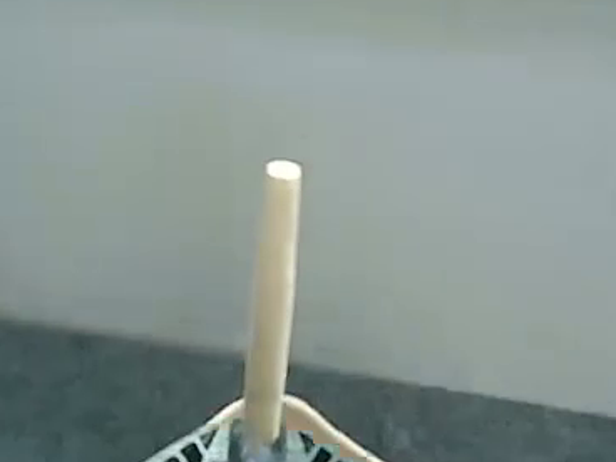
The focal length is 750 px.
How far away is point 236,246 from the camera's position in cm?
41.3

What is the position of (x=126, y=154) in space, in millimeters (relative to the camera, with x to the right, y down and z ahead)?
(-94, -39, 396)

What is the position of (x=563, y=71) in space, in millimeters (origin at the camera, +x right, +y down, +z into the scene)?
(104, -65, 317)

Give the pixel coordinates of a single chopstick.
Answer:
[277,282]

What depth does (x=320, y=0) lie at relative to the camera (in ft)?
1.069

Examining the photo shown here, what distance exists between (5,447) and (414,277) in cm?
23.8

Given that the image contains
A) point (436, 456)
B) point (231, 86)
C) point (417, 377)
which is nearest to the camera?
point (231, 86)

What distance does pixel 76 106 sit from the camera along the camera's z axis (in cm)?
38.6

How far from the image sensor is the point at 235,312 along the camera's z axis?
0.441m

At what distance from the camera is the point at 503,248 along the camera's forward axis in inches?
14.66

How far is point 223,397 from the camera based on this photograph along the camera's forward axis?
43.1 centimetres

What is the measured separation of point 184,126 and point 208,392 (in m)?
0.156

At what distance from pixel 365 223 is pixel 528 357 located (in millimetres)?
118

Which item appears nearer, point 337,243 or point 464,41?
point 464,41

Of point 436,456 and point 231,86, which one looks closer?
point 231,86

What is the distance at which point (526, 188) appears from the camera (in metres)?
0.351

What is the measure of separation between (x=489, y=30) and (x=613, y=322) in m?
0.164

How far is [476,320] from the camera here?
15.80 inches
